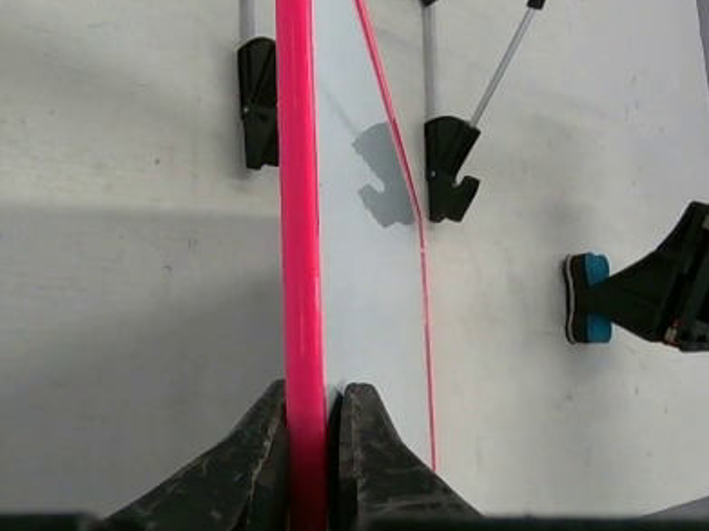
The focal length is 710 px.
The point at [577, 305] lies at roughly 56 cm from the camera.
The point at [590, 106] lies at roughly 65 cm from the camera.
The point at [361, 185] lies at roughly 17 cm from the camera.
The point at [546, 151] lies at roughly 59 cm from the camera.
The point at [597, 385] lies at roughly 58 cm from the camera.
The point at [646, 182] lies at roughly 69 cm from the camera.
